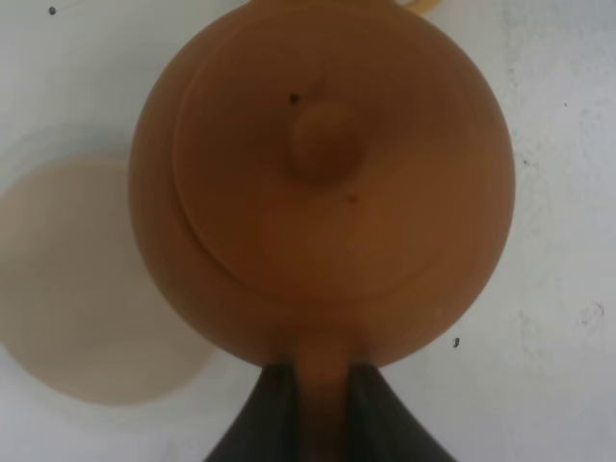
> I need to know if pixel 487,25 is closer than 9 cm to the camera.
no
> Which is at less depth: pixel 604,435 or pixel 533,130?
pixel 533,130
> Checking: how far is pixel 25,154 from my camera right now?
about 22.7 cm
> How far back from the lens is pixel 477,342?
about 24.0 cm
